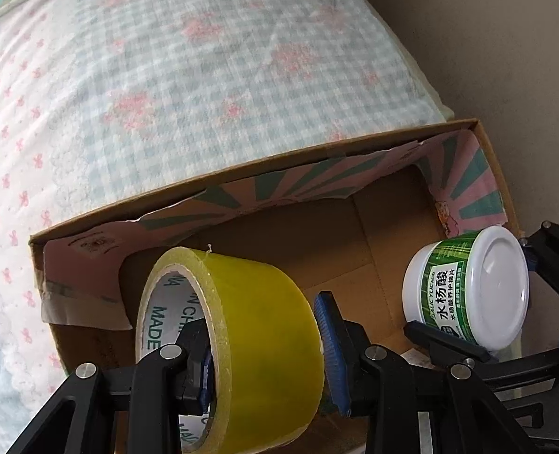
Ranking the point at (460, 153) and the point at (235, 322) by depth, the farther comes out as the point at (460, 153).
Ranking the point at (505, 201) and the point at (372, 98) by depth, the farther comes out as the point at (372, 98).
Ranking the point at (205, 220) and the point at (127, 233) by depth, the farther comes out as the point at (205, 220).
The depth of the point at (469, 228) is nine inches.
